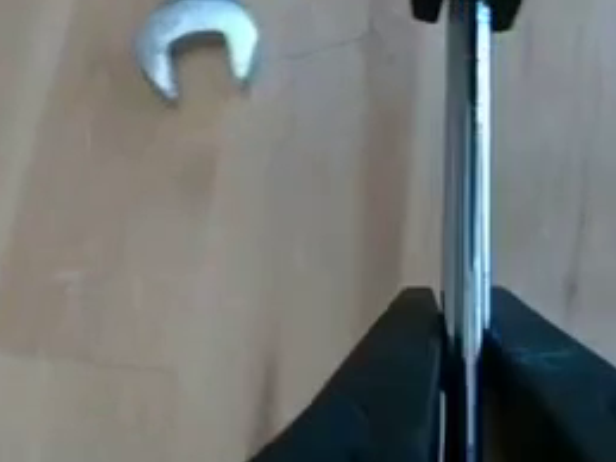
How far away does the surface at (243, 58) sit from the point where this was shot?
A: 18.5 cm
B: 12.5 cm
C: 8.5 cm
A
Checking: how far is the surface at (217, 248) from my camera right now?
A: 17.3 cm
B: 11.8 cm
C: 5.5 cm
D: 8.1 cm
A
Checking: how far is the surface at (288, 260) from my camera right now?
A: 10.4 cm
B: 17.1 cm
B
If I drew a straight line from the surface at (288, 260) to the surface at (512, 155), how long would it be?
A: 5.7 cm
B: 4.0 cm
A
